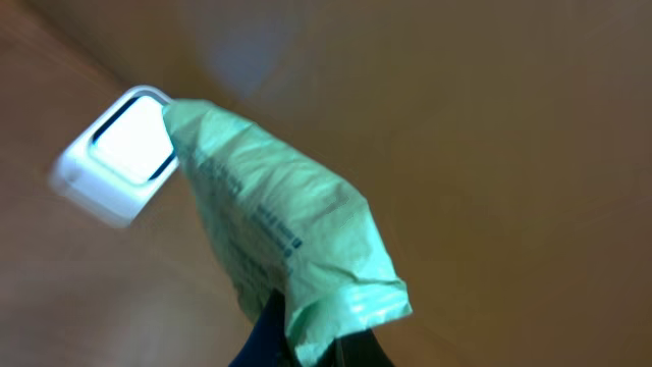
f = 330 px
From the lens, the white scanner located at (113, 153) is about 0.332 meters away.
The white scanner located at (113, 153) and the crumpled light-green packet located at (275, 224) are 0.323 meters apart.
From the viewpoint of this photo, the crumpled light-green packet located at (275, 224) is 0.082 meters away.
